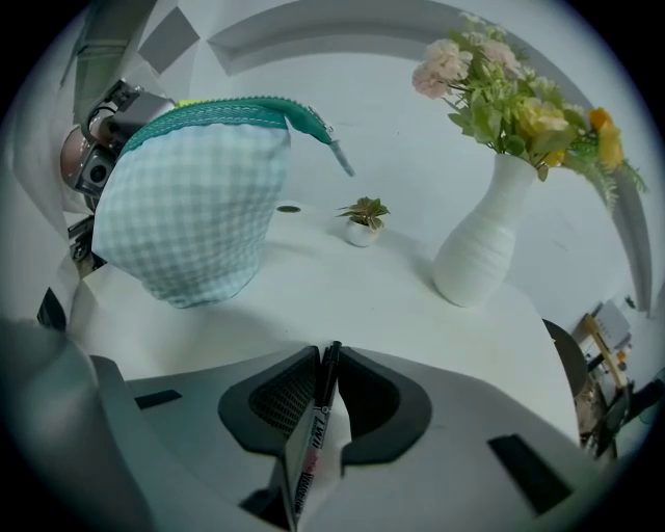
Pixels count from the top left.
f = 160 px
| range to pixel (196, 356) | 9 centimeters. |
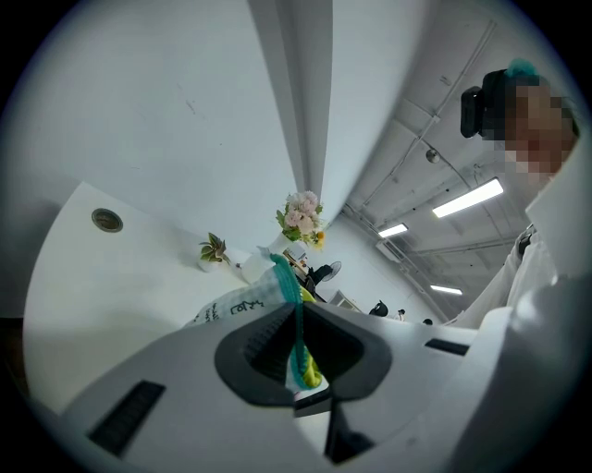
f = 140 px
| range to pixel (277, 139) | 61 centimeters. |
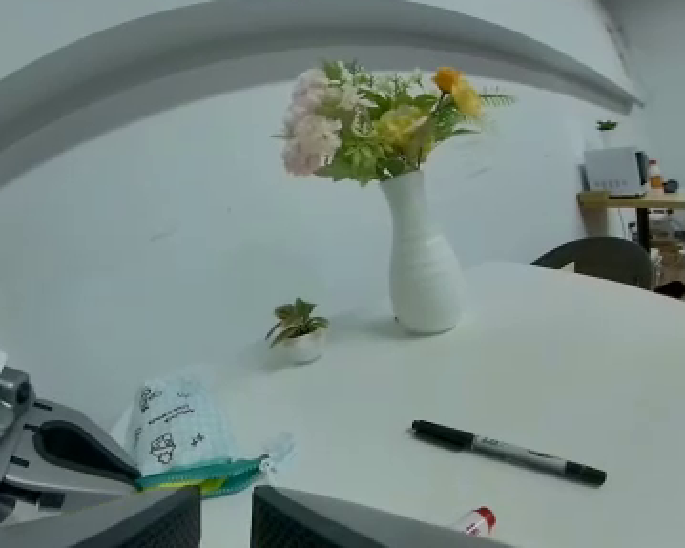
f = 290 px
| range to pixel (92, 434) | 15 centimeters. |
